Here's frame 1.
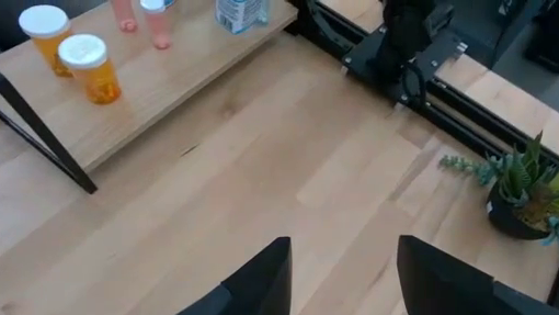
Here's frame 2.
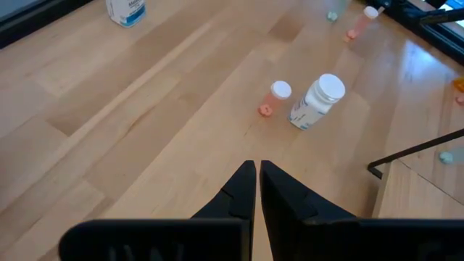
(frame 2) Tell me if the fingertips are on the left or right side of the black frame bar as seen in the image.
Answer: left
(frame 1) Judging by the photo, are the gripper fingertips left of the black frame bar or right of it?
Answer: right
